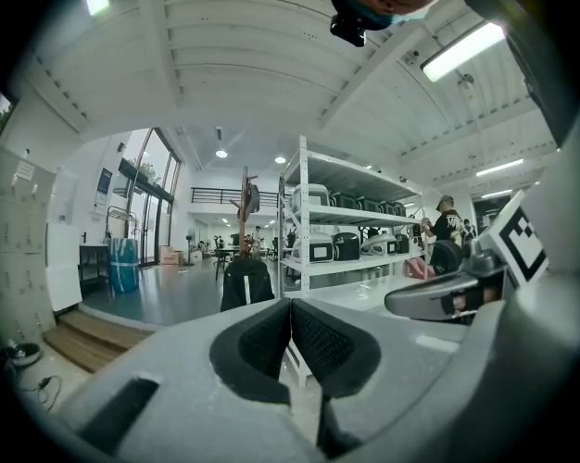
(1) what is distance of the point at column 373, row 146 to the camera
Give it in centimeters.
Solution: 216
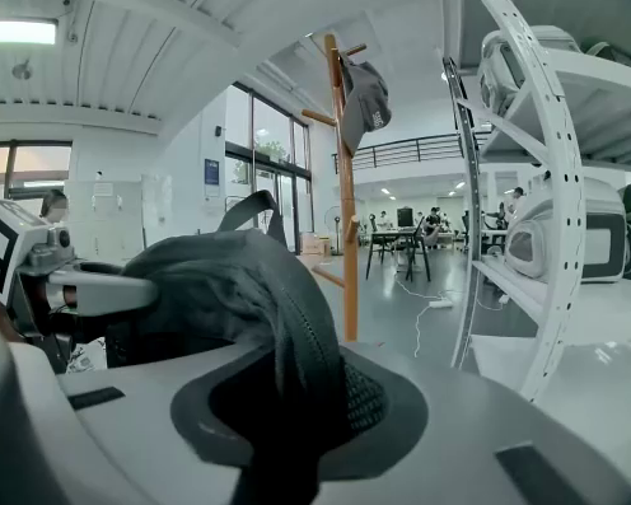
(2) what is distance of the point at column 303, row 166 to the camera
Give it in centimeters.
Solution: 578
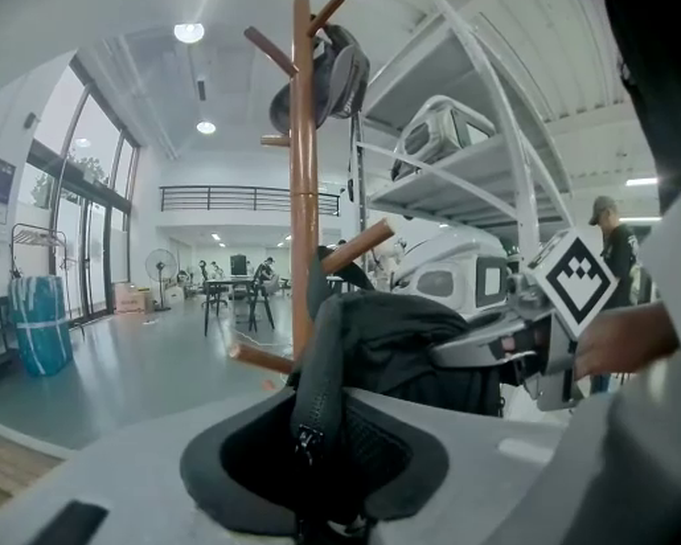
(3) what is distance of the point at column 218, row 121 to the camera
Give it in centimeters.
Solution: 385
